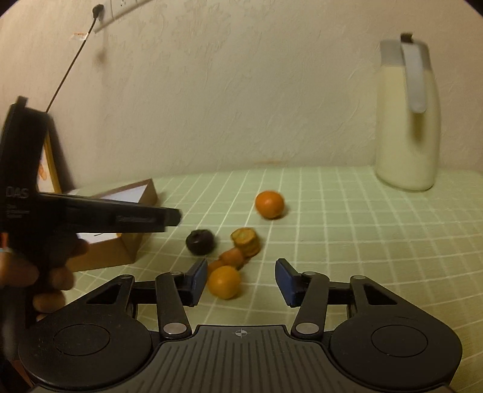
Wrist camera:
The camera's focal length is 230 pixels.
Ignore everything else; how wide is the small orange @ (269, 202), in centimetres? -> 4.2cm
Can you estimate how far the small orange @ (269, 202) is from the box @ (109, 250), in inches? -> 9.3in
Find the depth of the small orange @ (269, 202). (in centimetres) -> 31.3cm
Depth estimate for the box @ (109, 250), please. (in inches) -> 10.8in
